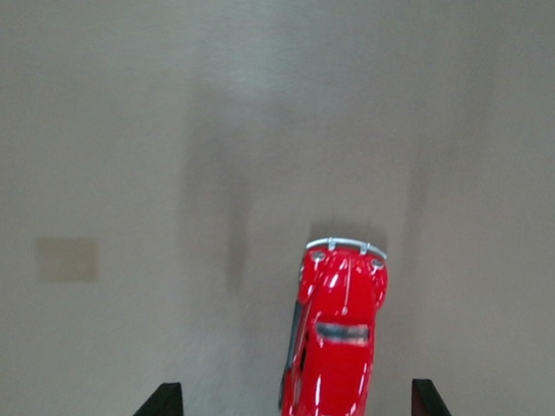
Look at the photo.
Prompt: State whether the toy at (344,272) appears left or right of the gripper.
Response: right

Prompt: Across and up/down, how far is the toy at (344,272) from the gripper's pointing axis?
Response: Right by 2.0 centimetres / up by 4.5 centimetres.

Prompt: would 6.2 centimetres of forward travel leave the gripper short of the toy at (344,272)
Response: Nope.

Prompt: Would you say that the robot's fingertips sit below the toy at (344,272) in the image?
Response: Yep.

